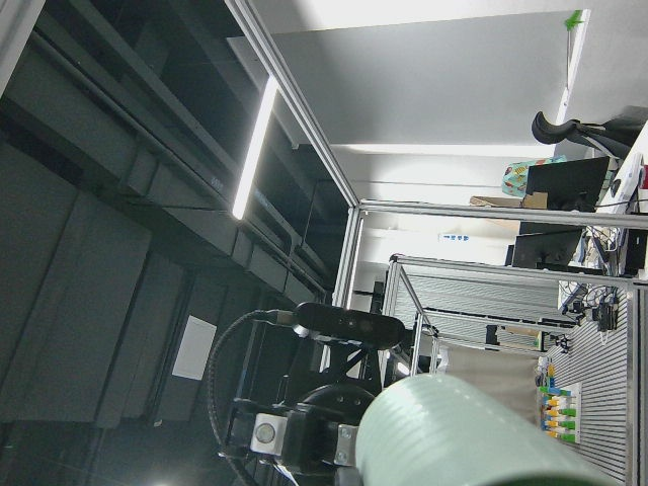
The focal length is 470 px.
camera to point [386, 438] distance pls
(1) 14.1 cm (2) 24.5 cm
1
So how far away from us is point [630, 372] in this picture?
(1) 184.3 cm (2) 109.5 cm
2
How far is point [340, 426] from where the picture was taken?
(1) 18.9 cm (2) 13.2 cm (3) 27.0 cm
3
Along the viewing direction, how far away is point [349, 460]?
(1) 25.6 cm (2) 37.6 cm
1
